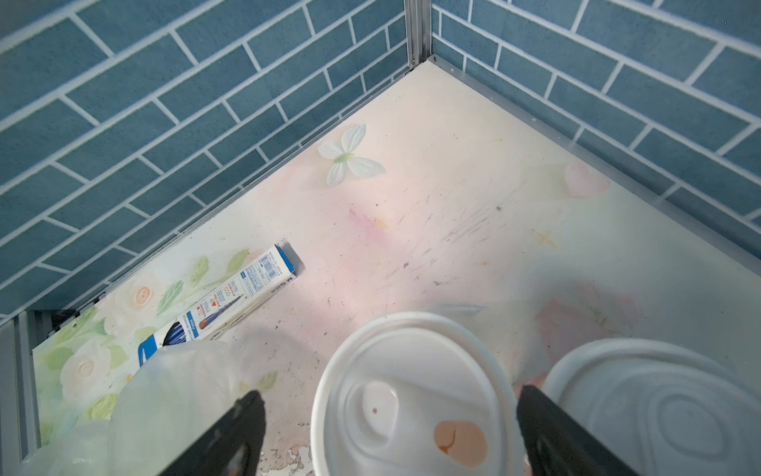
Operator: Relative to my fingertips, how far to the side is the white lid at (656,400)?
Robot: 100 mm to the right
